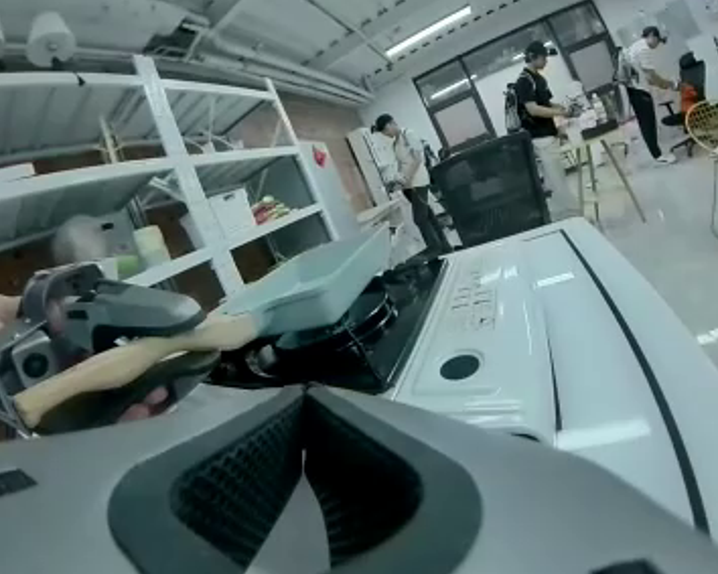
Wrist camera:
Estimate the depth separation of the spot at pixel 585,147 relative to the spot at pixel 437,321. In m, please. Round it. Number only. 1.8
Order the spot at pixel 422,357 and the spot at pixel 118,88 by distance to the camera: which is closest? spot at pixel 422,357
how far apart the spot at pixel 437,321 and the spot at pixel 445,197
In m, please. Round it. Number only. 1.4
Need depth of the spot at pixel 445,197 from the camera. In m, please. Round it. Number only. 1.5
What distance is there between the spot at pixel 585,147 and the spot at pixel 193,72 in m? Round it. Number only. 3.2
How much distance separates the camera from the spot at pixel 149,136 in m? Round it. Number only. 1.5
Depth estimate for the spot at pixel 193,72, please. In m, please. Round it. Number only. 1.8
